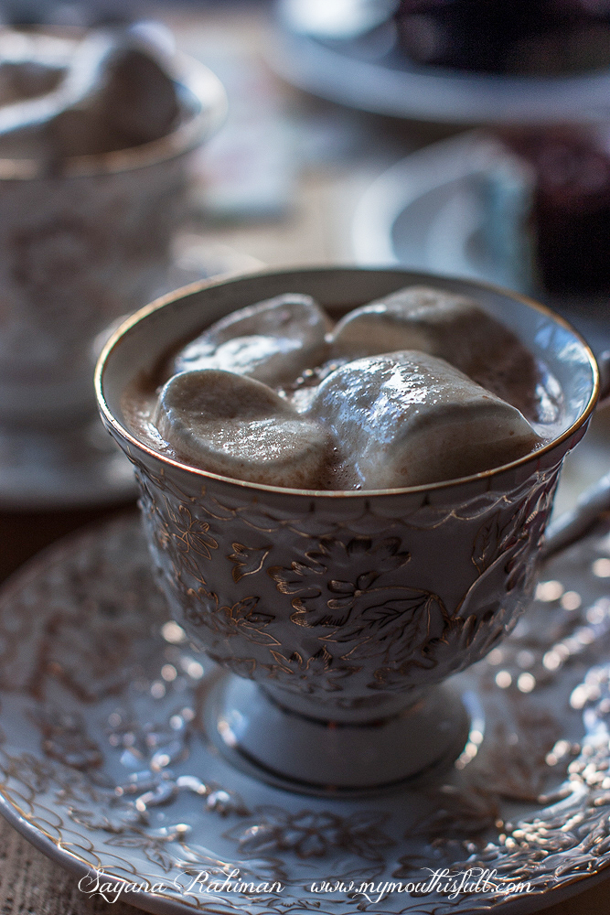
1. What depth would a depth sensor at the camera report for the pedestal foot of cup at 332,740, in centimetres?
25.1
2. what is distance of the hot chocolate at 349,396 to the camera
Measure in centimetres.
22.2
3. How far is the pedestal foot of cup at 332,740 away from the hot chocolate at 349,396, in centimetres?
6.8
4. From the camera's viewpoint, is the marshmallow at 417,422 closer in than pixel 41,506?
Yes.
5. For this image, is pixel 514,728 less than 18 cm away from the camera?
No.
